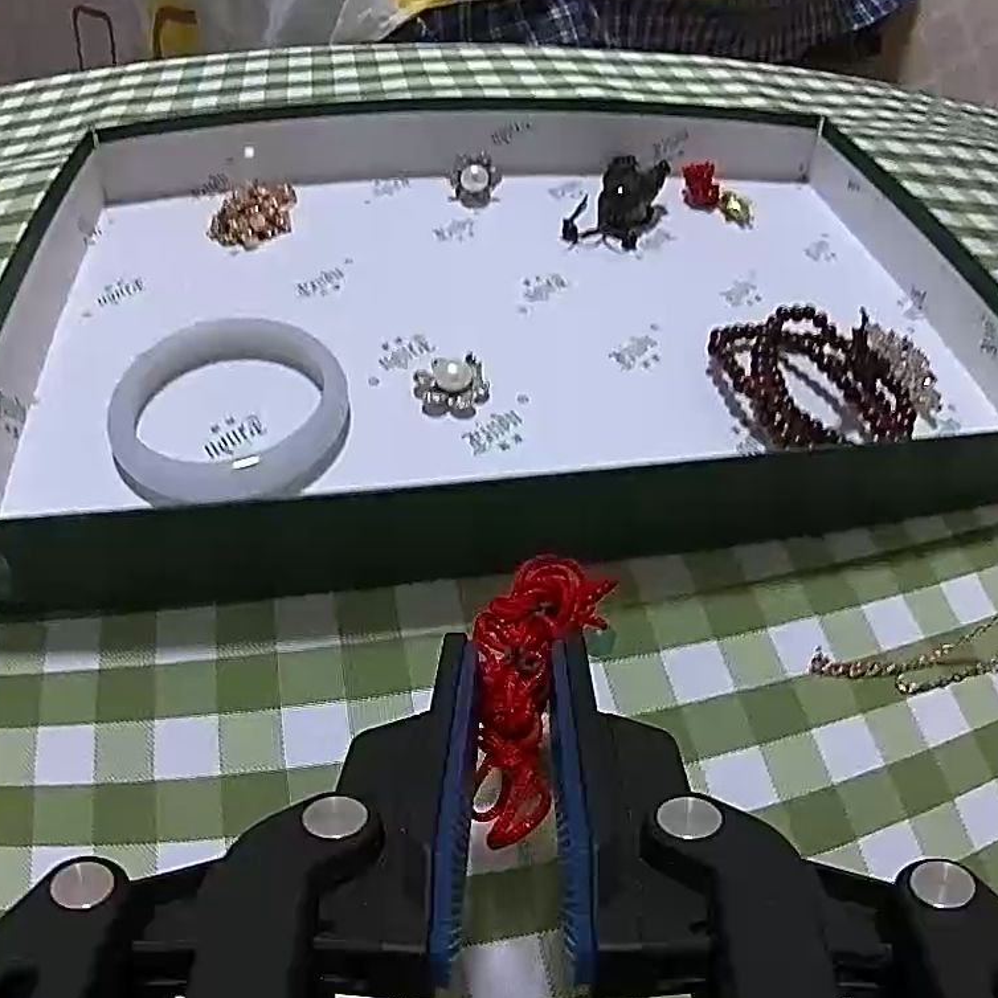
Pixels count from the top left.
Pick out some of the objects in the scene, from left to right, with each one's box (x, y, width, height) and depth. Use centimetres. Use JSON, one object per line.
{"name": "white jade bangle", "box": [107, 318, 242, 186], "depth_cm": 20.7}
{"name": "black hair clip", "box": [561, 155, 110, 95], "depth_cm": 30.6}
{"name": "dark red bead bracelet", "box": [709, 306, 208, 144], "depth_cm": 26.2}

